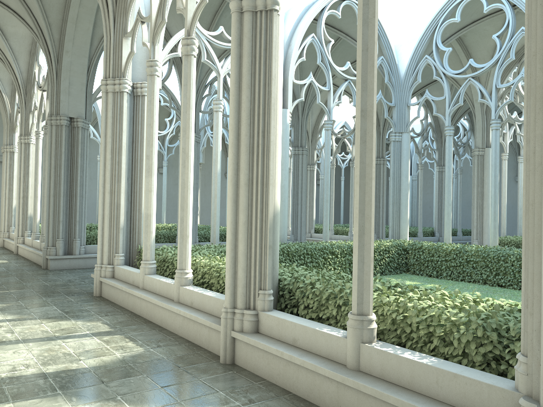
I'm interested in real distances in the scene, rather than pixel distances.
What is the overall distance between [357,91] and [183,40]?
354cm

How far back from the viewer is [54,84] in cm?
1251

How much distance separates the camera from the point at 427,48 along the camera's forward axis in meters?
13.8

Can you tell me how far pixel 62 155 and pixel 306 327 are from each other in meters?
10.2

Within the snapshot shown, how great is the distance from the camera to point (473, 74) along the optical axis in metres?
12.1

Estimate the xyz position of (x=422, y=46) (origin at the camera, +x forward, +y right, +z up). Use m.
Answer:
(13.40, 4.31, 4.46)

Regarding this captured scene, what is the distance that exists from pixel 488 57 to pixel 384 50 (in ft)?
14.8

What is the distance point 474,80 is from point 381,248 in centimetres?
498

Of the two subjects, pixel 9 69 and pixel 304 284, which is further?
pixel 9 69

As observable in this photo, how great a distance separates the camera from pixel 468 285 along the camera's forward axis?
34.7 ft

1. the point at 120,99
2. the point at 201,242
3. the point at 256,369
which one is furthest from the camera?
the point at 201,242

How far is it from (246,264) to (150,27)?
472 centimetres

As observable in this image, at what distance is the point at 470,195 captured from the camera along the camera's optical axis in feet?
100

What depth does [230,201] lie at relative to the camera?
16.7 ft

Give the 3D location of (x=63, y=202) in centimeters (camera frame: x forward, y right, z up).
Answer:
(1246, -551, 2)

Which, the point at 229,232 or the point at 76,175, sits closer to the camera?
the point at 229,232

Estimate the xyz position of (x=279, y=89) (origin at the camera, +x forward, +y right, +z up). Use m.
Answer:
(5.37, 0.09, 1.30)

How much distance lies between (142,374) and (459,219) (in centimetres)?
2244

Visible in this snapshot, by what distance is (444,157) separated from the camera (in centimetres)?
2318

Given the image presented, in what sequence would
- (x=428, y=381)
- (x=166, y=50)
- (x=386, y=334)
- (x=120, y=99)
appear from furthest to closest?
(x=166, y=50)
(x=120, y=99)
(x=386, y=334)
(x=428, y=381)

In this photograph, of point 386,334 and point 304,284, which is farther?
point 304,284

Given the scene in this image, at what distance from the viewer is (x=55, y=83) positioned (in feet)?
41.0

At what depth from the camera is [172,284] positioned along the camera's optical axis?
669cm
